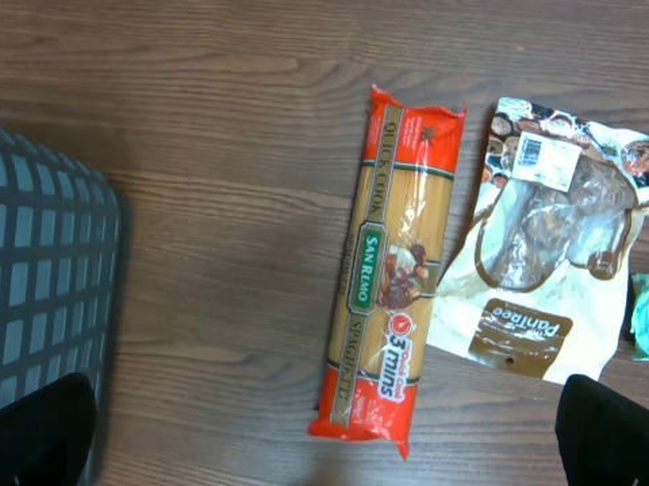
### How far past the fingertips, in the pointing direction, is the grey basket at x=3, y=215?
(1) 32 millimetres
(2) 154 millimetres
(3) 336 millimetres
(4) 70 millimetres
2

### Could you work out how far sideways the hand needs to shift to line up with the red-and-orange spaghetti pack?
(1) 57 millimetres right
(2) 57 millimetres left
1

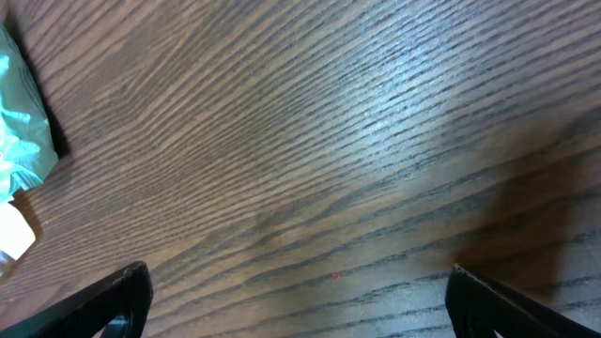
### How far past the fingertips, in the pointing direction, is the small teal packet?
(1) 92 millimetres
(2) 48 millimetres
1

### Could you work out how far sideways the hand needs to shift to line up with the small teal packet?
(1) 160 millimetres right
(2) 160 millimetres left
2

